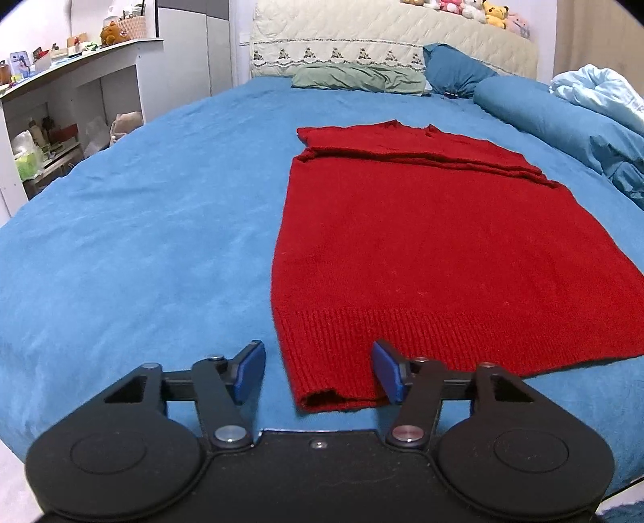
**Let me know the depth of the thicker ribbed hem at x=402, y=334. Answer in centimeters. Format: JSON**
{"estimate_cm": 15.4}

**Determine the distance from the spot at pixel x=130, y=226 to the thicker ribbed hem at x=402, y=334. Answer in centimeters. Format: JSON**
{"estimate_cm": 25.7}

**what depth is the spot at pixel x=188, y=98 at
Answer in centimeters. Format: JSON**
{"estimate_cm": 104.3}

**The spot at pixel x=130, y=226: more than 12 cm from the lens or not? Format: JSON**
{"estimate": true}

**Looking at this photo, what's the depth of the bed at x=141, y=241 (centimeters)? Format: JSON**
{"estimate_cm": 22.8}

